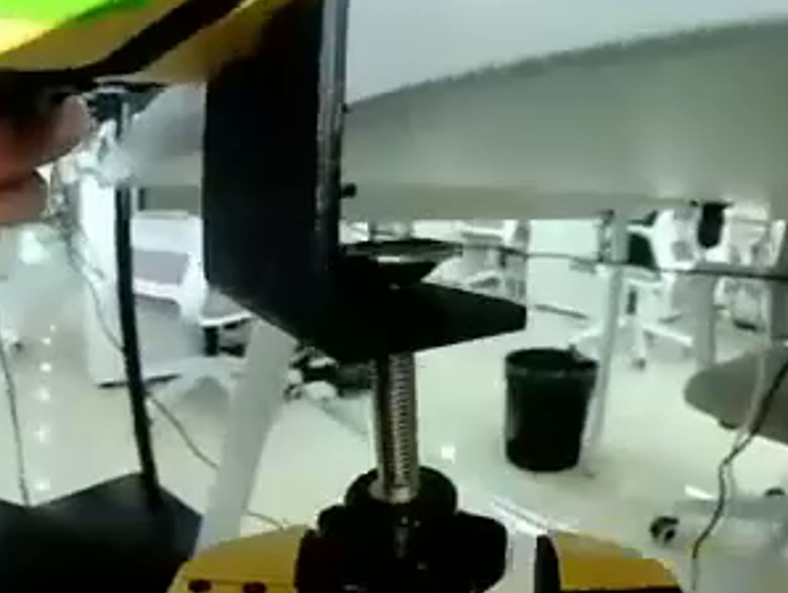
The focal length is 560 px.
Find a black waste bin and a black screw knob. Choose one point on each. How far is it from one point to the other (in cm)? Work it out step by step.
Black waste bin: pixel (548, 403), depth ≈ 130.2 cm
Black screw knob: pixel (408, 549), depth ≈ 8.9 cm
Difference across the image ≈ 40.2 cm
Depth difference = 130.2 − 8.9 = 121.3 cm
Total distance = √(difference across the image² + depth difference²) = √(40.2² + 121.3²) = 127.8 cm
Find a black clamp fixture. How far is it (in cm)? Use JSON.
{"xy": [265, 183], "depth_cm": 6.6}
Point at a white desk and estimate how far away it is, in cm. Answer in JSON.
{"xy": [757, 27], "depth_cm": 2.3}
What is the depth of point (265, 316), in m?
0.07
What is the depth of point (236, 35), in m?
0.07
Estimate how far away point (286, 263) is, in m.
0.06
